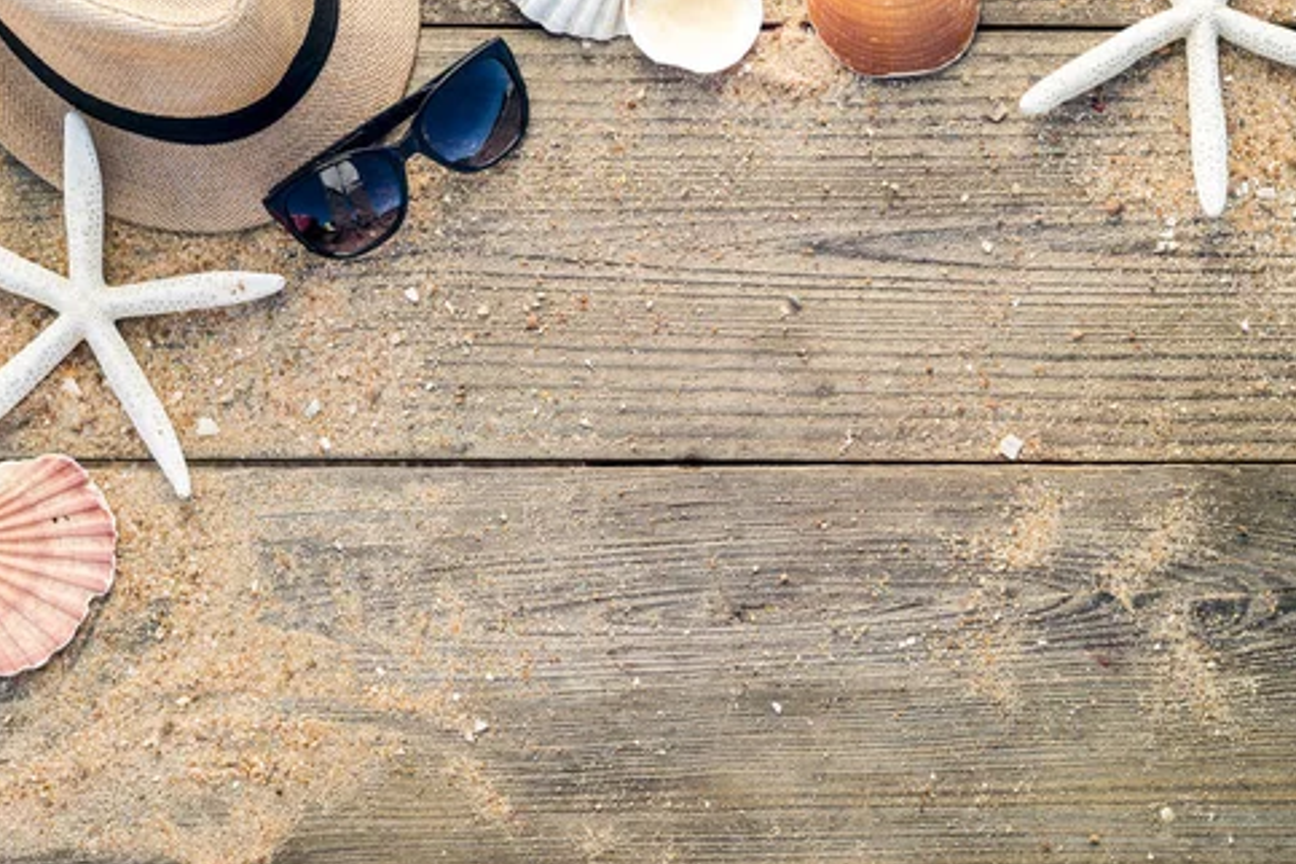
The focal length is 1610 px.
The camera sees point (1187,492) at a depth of 81.8 cm.
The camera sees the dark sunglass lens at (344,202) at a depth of 77.8 cm.
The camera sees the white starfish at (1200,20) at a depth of 78.5 cm.
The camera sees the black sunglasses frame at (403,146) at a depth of 77.2 cm.
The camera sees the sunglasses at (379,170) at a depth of 77.3 cm.
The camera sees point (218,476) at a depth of 81.3 cm.
